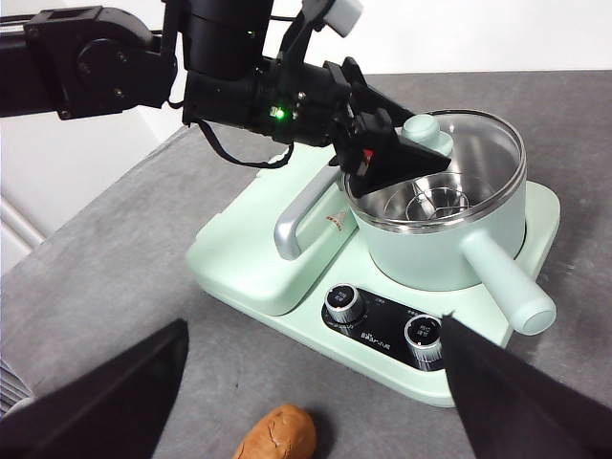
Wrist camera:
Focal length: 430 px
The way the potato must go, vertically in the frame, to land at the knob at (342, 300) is up.
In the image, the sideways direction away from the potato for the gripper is right.
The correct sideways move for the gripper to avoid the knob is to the left.
